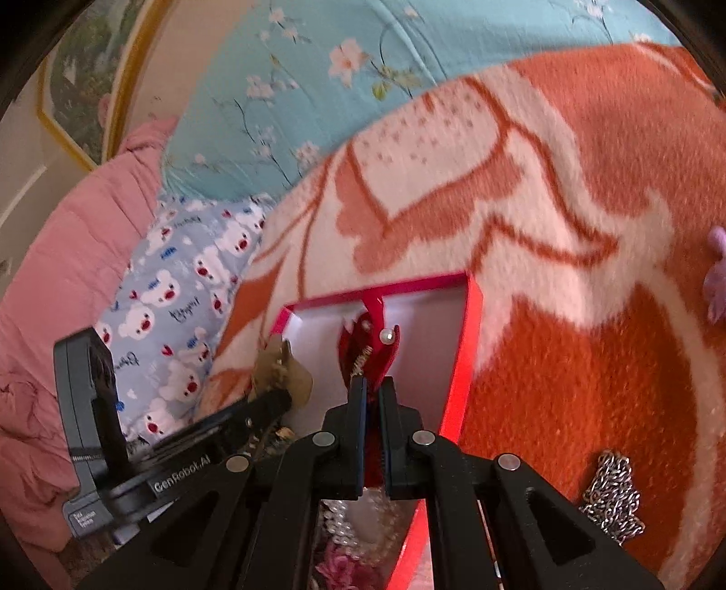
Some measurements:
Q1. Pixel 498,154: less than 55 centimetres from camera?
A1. Yep.

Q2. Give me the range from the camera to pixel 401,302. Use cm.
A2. 21.2

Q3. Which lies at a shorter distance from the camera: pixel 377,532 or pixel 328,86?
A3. pixel 377,532

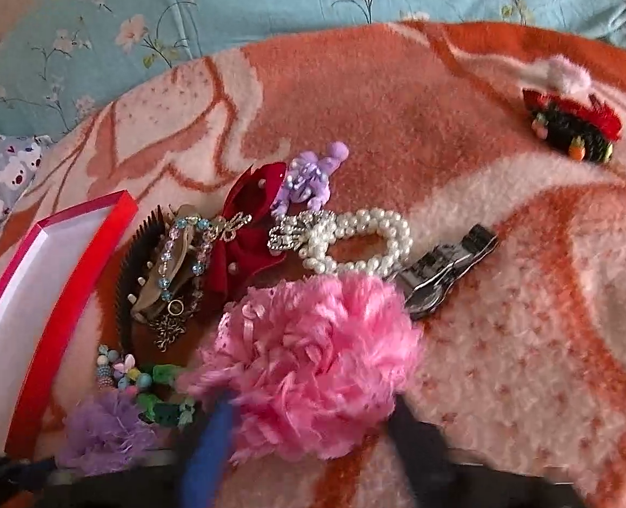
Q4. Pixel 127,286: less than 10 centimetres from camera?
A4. Nope.

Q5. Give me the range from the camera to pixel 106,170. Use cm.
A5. 40.7

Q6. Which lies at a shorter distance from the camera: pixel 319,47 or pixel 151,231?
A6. pixel 151,231

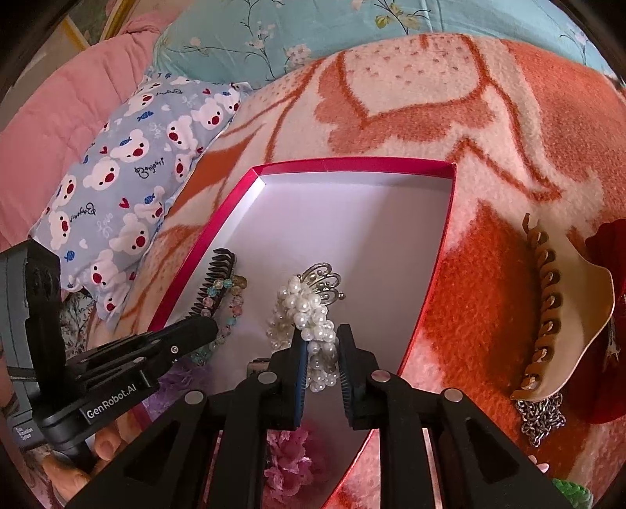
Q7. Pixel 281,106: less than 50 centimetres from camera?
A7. Yep.

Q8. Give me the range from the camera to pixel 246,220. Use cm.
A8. 24.5

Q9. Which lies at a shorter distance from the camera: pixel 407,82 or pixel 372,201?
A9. pixel 372,201

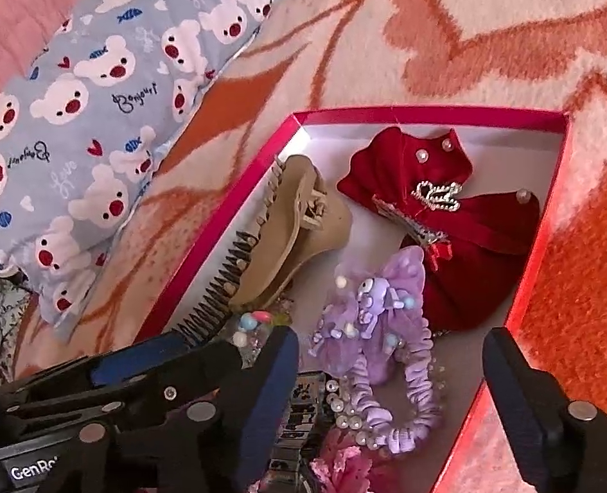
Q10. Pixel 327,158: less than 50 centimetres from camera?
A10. Yep.

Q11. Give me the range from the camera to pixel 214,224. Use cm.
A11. 28.1

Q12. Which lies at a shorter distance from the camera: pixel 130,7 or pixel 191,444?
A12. pixel 191,444

